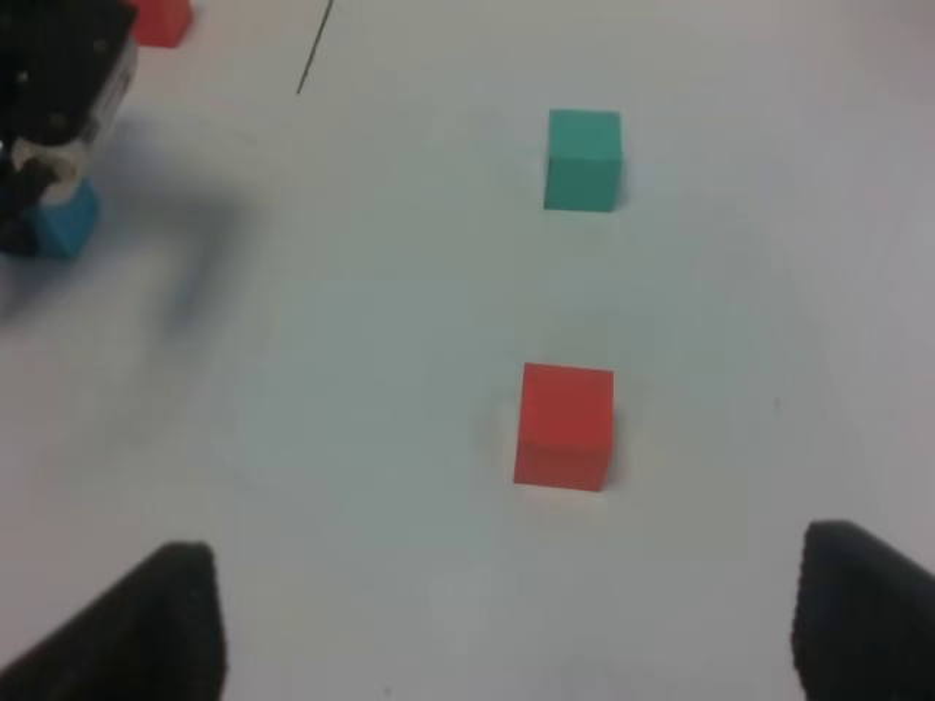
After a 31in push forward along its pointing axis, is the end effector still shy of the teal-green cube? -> no
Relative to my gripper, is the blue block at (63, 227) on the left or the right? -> left
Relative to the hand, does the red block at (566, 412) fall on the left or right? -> right
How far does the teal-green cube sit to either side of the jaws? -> right by 2.9in
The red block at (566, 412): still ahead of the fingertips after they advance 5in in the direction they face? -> yes
